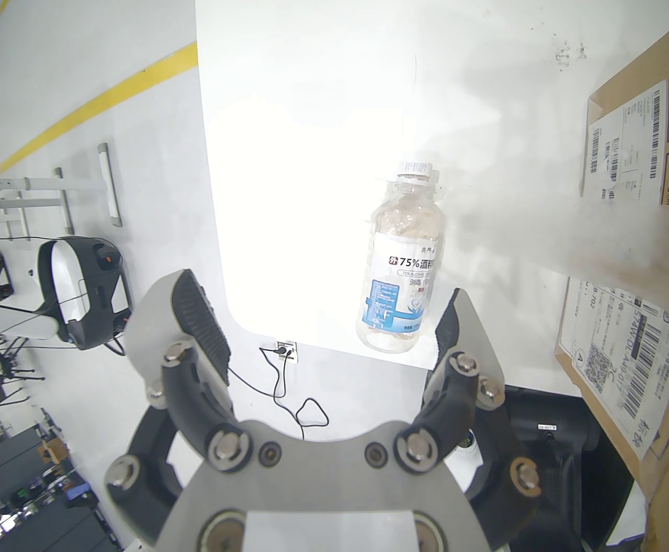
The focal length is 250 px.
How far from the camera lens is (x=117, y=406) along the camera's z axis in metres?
2.099

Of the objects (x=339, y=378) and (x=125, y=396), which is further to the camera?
(x=125, y=396)

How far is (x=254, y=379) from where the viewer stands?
1277mm

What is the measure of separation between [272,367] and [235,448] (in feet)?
4.066

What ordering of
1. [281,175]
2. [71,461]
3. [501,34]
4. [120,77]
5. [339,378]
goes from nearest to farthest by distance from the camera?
[501,34]
[281,175]
[339,378]
[120,77]
[71,461]

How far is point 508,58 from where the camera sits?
7.68 inches

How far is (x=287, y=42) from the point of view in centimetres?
26.4

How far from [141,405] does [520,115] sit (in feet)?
8.648

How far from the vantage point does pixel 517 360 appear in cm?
25.4

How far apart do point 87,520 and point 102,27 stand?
6.155 meters

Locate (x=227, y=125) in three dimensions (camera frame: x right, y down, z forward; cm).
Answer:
(-13.0, -20.0, 32.1)

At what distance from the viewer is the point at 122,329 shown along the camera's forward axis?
5.109ft

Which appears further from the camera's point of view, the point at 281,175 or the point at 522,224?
the point at 281,175

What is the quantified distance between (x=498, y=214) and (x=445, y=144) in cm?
8.3

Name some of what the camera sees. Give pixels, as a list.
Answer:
- clear bottle [400,266]

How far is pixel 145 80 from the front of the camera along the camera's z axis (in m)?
1.148

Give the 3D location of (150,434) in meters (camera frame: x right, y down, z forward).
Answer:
(-0.055, 0.049, 0.074)

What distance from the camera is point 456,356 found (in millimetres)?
88
